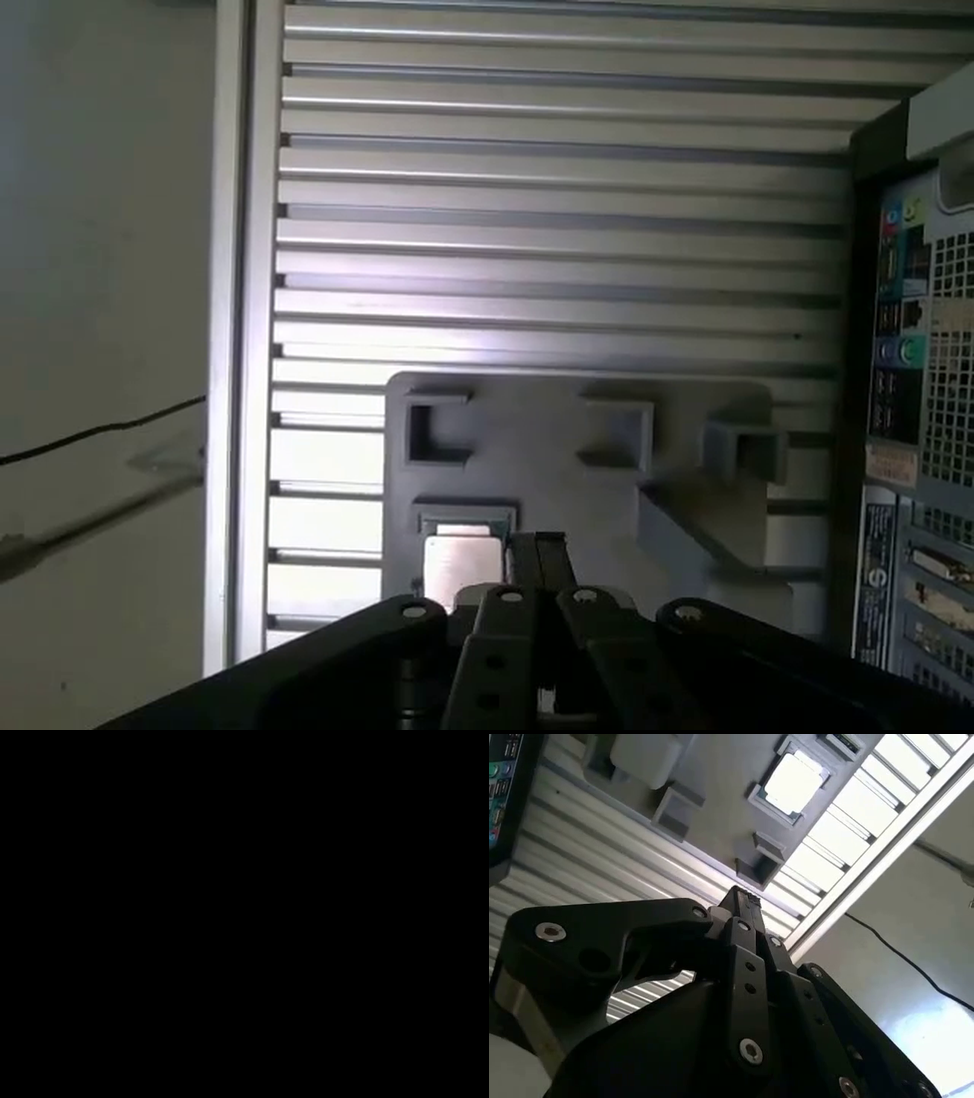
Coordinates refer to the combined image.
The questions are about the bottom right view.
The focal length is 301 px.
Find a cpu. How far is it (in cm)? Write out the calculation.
Position in the image: (793, 782)
Edge pixels: (775, 769), (812, 797)
Size in pixels = √((812 - 775)² + (797 - 769)²) = 46 px
Real size ≈ 4.3 cm
Depth = focal length · real size / size in pixels = 301 · 4.3 / 46 = 28.1 cm
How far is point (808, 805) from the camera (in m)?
0.297
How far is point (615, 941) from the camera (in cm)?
7.8
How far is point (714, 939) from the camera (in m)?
0.108
